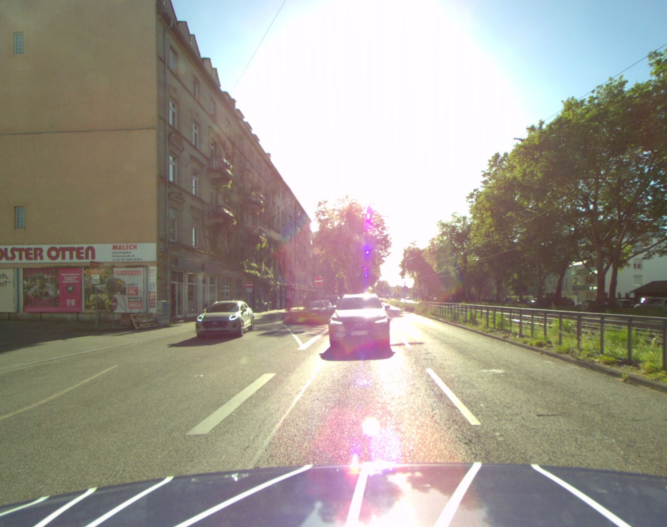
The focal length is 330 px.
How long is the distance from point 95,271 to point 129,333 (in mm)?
3345

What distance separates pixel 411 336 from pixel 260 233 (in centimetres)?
2428

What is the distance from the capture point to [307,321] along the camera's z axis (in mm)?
20369

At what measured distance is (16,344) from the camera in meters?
13.0

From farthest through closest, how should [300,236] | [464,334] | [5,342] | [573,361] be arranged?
[300,236]
[5,342]
[464,334]
[573,361]

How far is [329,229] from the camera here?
193ft

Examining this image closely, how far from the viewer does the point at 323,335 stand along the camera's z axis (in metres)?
14.5

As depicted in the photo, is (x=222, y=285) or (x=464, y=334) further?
(x=222, y=285)

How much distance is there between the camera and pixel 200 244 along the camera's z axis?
2440 cm

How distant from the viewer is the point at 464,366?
7.02 meters

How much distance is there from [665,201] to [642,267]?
34356 mm

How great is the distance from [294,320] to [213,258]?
9.34 m

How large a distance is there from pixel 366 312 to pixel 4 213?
2315 centimetres

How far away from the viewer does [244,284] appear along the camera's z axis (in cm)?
3268

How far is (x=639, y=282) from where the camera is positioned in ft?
169

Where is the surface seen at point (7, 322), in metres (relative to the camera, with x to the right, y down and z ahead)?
(-18.38, 3.50, 20.54)

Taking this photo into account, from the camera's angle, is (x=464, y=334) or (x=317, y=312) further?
(x=317, y=312)

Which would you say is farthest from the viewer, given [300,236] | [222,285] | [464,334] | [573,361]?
[300,236]

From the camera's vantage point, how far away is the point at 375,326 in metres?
9.71

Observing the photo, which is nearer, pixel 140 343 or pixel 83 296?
pixel 140 343

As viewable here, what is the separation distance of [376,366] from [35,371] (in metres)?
8.96

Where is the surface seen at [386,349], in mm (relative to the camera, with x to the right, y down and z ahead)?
(1717, 2716, 10040)

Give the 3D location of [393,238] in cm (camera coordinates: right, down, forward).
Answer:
(1161, -447, 6121)
